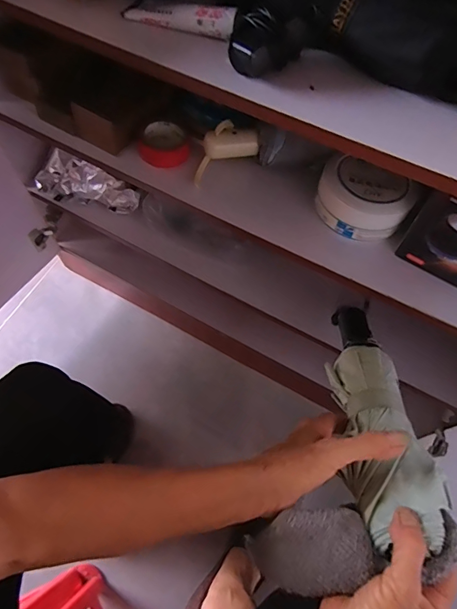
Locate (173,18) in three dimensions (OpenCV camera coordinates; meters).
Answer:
(-0.048, -0.248, 0.361)

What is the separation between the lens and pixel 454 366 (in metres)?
0.576

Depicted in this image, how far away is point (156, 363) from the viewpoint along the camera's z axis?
859 mm

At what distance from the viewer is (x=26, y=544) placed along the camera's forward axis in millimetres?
275

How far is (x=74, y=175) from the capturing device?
0.657 metres

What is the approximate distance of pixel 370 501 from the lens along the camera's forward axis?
13.29 inches

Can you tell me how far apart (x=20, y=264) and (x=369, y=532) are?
2.307 feet

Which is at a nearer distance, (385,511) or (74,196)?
(385,511)

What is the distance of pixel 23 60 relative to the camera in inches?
18.90

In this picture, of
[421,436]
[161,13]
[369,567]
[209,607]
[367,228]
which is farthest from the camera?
[421,436]

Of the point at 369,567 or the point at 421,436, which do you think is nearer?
the point at 369,567

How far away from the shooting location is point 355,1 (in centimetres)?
31.7

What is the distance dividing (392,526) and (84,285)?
0.760 m

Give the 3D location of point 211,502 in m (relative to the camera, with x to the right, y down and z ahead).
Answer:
(-0.013, 0.147, 0.310)

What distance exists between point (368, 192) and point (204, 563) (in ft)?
2.062

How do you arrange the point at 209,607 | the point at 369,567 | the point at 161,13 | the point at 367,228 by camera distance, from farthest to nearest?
the point at 209,607 → the point at 367,228 → the point at 161,13 → the point at 369,567

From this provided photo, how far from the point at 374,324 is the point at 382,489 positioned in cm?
30.5

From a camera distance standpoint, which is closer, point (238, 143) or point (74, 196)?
point (238, 143)

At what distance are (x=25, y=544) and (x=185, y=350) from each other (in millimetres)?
593

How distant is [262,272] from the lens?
633mm

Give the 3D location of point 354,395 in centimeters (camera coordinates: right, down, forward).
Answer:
(12.3, 8.9, 41.1)

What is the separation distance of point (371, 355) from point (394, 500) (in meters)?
0.141

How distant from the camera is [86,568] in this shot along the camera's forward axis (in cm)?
67.8
